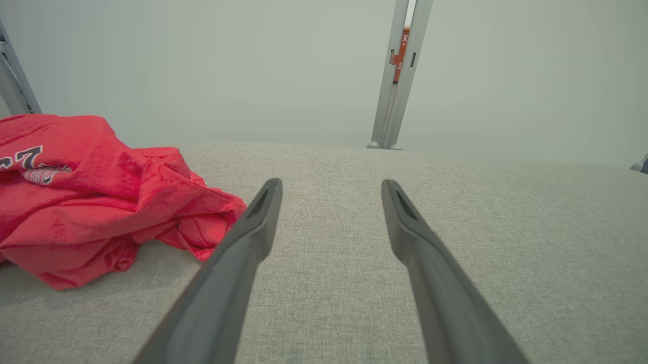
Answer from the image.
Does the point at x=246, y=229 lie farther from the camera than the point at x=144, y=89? no
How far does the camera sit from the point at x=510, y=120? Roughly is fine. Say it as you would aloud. seventy-one centimetres
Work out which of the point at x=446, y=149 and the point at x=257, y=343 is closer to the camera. the point at x=257, y=343
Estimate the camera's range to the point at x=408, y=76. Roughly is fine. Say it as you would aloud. sixty-five centimetres
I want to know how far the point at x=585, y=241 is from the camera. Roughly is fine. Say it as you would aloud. twenty-six centimetres
